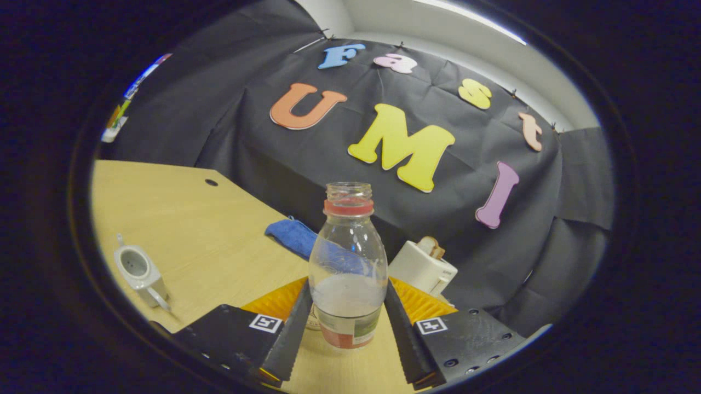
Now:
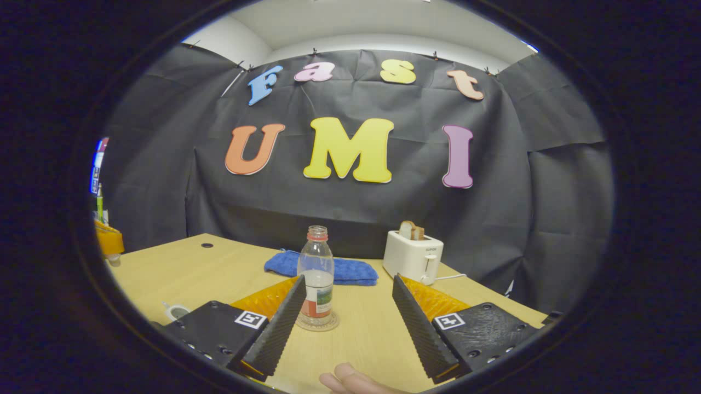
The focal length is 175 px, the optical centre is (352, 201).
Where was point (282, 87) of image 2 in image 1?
[358, 63]
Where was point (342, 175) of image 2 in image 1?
[386, 167]
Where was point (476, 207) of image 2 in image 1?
[489, 249]
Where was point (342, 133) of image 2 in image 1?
[402, 127]
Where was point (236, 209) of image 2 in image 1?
[258, 160]
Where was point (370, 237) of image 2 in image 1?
[383, 239]
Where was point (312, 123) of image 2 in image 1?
[376, 106]
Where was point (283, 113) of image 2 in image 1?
[350, 86]
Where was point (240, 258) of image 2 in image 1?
[239, 210]
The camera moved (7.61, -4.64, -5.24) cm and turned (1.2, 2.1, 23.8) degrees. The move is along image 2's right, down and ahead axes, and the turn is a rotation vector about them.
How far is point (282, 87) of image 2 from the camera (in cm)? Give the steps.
Match in image 1: (358, 63)
Lens distortion: too large to triangulate
Estimated depth ≈ 74.3 cm
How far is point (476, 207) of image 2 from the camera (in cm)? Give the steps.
Match in image 1: (489, 249)
Lens distortion: too large to triangulate
Estimated depth ≈ 61.2 cm
